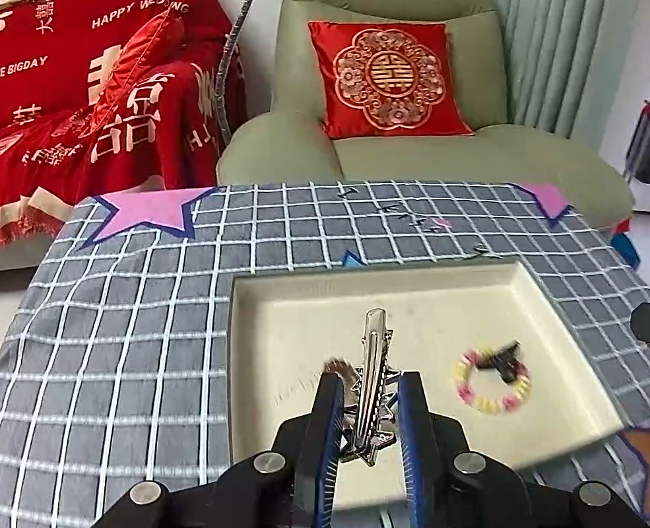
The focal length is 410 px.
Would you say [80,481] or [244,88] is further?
[244,88]

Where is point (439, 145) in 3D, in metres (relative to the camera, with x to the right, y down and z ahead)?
(0.285, -0.304, 0.977)

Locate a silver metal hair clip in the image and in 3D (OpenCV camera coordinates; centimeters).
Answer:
(372,377), at (1.5, 3.7, 12.8)

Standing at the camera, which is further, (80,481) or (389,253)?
(389,253)

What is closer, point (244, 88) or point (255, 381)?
point (255, 381)

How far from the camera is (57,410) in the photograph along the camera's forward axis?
0.268 meters

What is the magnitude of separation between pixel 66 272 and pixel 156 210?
0.152 m

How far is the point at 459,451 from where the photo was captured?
7.8 cm

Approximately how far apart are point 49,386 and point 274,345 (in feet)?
0.692

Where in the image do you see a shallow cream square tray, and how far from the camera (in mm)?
(301, 304), 376 mm

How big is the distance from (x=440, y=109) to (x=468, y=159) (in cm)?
20.6

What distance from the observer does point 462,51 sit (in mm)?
1114

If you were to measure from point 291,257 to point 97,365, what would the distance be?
0.744 feet

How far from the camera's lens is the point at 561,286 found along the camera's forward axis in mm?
414

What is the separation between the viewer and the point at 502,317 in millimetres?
369

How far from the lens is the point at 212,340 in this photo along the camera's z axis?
0.340 m

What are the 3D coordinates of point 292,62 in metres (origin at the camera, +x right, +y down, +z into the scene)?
(-0.109, -0.601, 1.112)

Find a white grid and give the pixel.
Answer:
(117, 330)

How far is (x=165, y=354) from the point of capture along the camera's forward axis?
12.80 inches

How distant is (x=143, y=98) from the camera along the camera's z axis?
77.4 cm
